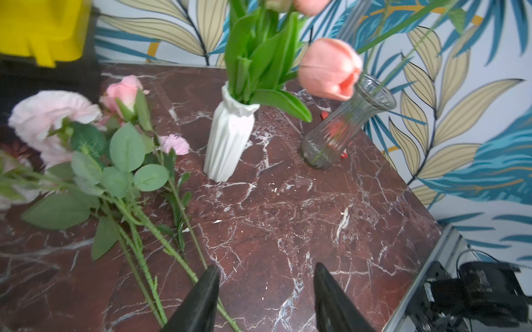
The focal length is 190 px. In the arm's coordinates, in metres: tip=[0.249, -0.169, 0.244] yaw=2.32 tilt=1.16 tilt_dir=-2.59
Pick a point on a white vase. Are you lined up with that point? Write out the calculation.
White vase: pixel (227, 137)
Where the gripper would land if lowered vertically: (199, 301)
Error right in the picture ≈ -0.016 m, ignoring height (the point only appears right of the landing spot because of the viewpoint)
Error up in the picture ≈ 0.177 m
Picture right, in the arm's axes = (cos(yaw), sin(yaw)) = (cos(2.32), sin(2.32)) = (-0.681, 0.732)
Picture up, in the arm's axes = (-sin(yaw), cos(yaw)) = (-0.732, -0.681)
Move = error right × picture right + error up × picture up = -0.016 × (-0.681, 0.732) + 0.177 × (-0.732, -0.681) = (-0.119, -0.132) m
New position = tip + move = (0.249, -0.169) + (-0.119, -0.132) = (0.130, -0.301) m
Distance to move = √((-0.119)² + (-0.132)²) = 0.178 m
Lined up (within 0.02 m)? 0.178 ≥ 0.02, so no
